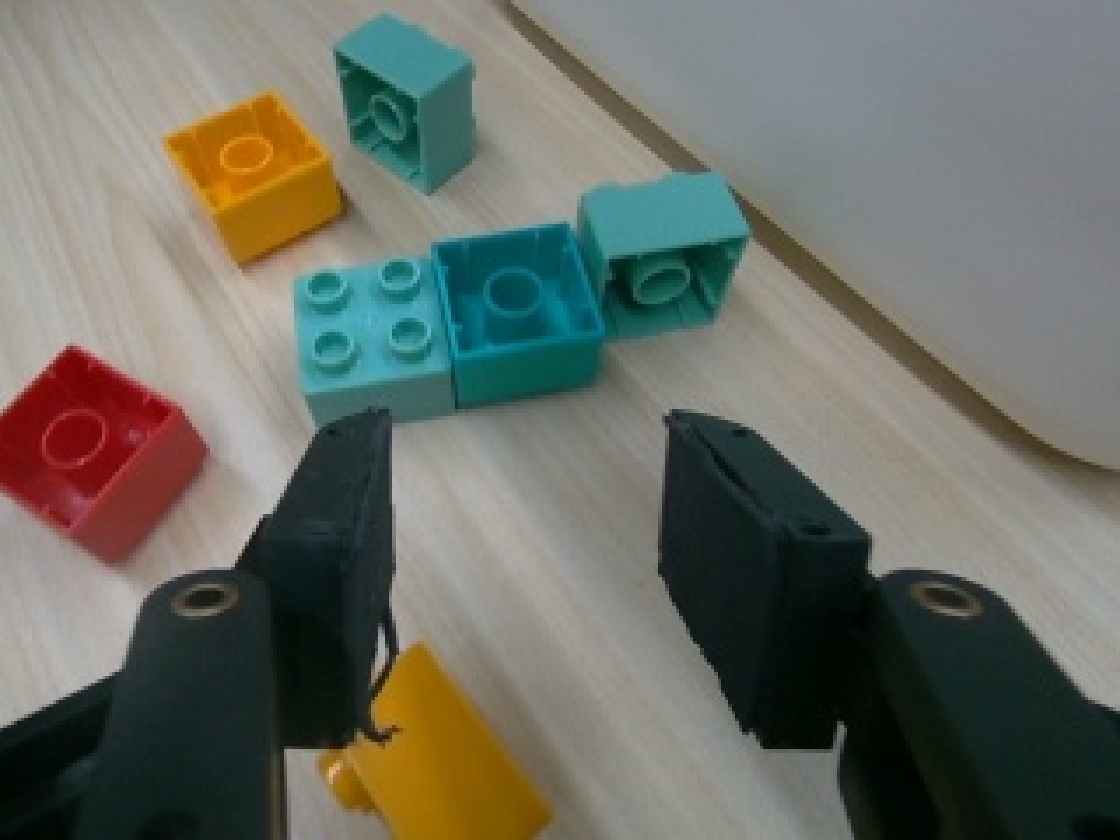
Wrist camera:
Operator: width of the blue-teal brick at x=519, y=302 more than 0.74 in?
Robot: Yes
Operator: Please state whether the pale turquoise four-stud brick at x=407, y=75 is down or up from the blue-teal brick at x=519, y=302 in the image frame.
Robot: Up
